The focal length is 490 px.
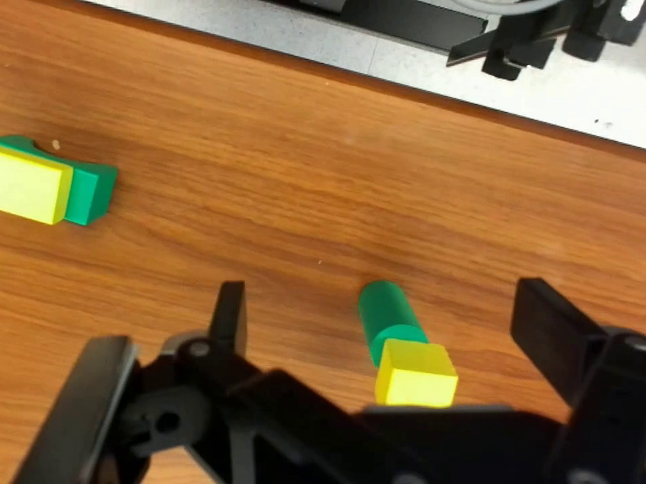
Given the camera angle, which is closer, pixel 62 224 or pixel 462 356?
pixel 62 224

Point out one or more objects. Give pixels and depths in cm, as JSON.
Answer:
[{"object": "upright green cylinder", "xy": [386, 310], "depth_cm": 26.8}, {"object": "yellow cube", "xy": [420, 377], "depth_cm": 22.4}]

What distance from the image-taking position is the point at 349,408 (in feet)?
1.090

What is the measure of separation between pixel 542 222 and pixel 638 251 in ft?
0.207

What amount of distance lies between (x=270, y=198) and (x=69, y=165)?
109 millimetres

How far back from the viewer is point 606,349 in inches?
4.74

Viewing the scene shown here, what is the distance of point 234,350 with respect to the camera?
12.3cm

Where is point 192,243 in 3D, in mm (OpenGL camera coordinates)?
(-79, -1, -295)

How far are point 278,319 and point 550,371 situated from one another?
0.192 m

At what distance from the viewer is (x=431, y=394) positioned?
226 mm

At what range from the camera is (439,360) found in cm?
23.4

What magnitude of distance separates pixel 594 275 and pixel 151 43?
0.971 ft

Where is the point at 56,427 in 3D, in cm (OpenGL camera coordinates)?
(-4.8, -3.3, -8.6)

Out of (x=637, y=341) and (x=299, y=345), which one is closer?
(x=637, y=341)

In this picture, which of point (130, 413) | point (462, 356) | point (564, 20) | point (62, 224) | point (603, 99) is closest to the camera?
point (130, 413)

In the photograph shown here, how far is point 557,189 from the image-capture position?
0.980 ft

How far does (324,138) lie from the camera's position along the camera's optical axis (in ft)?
0.931

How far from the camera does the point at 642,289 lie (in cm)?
31.9
